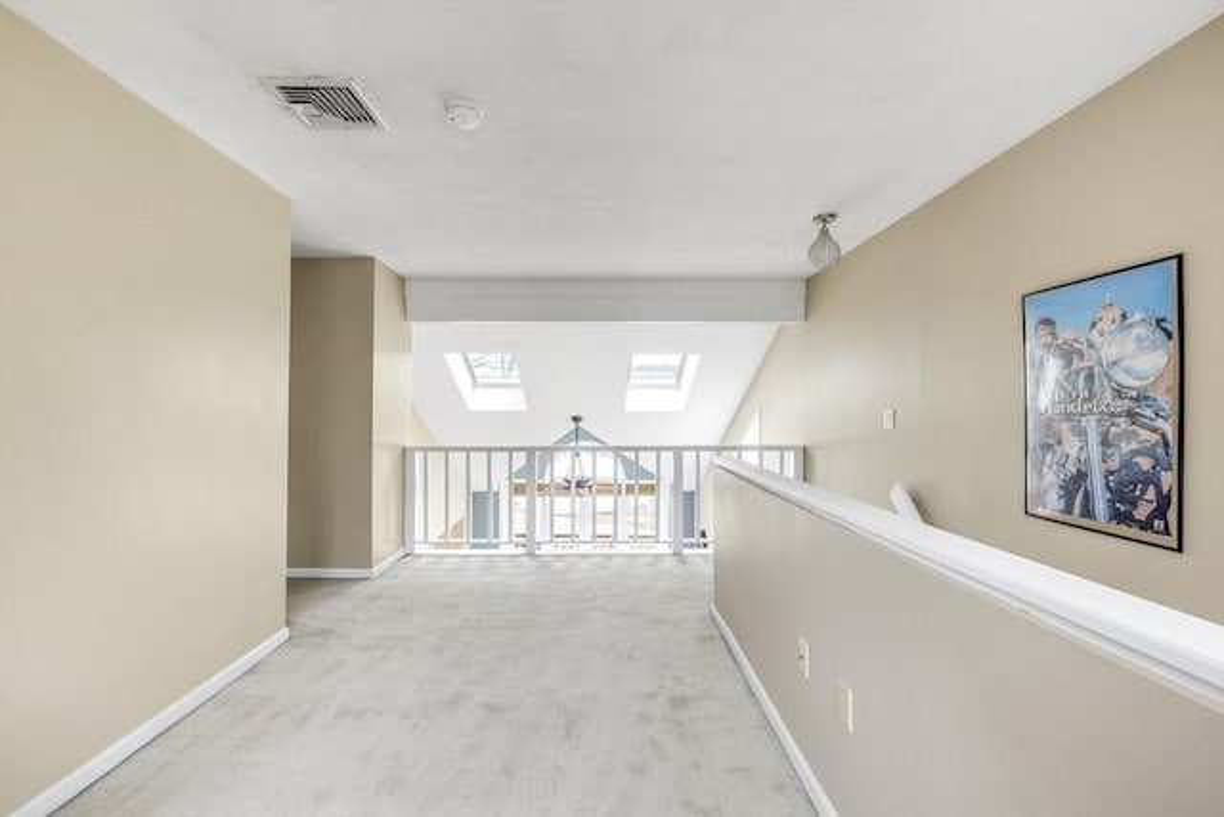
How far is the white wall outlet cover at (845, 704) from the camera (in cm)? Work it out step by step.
Endpoints: (846, 684), (846, 733)
True span ≈ 12.2 cm
Apparent span = 733 - 684 = 49 px
Focal length ≈ 600 px
Depth = focal length * true span / apparent span = 600 * 12.2 / 49 = 149.4 cm
